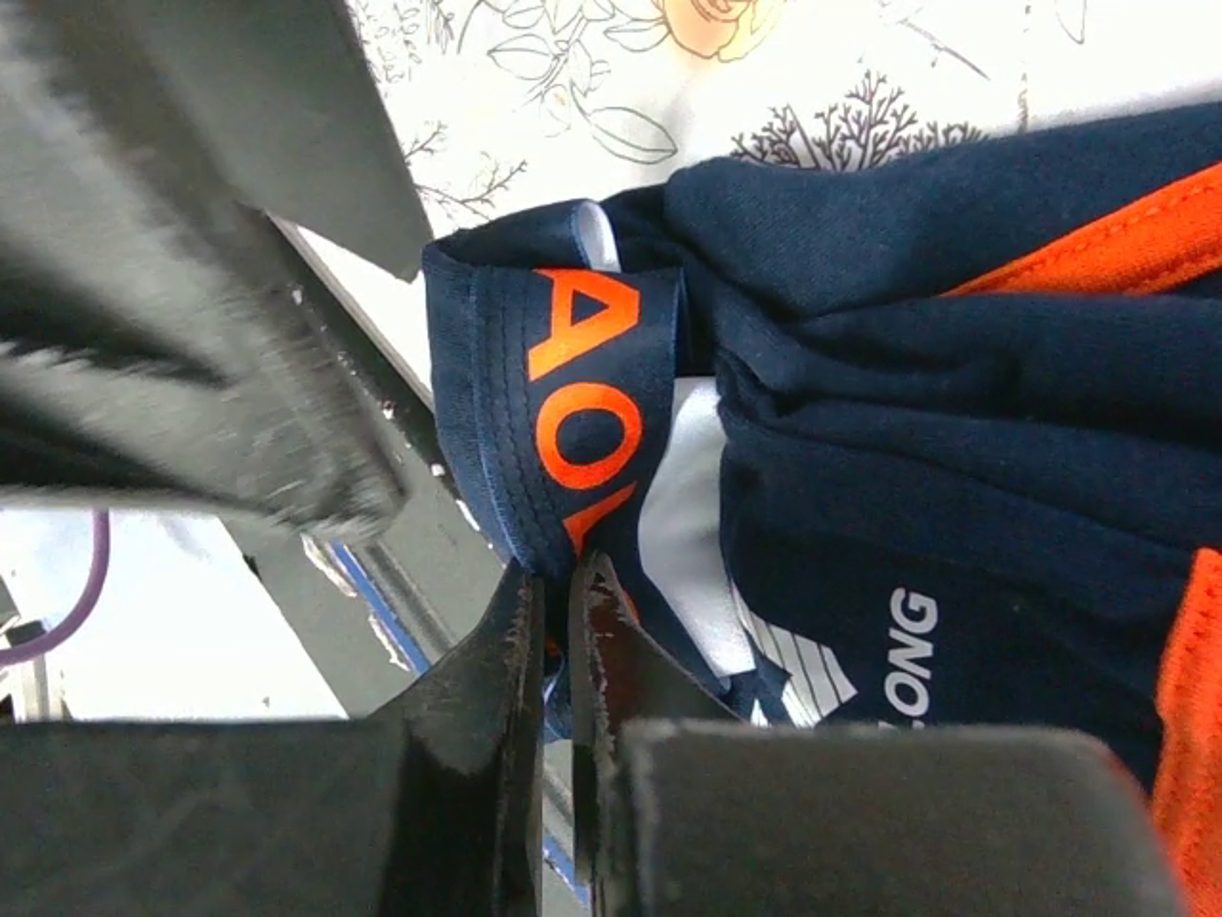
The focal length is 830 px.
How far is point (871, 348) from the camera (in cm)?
10.6
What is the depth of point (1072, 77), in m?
0.10
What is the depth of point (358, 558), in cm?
25.9
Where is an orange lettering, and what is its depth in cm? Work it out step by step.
Pixel: (583, 396)
Endpoints: (547, 470), (623, 393)
Size in pixels = √((623 - 547)² + (470 - 393)²) = 108 px
Physical size ≈ 1.7 cm
Distance = focal length × physical size / size in pixels = 830 × 1.7 / 108 = 13.1 cm
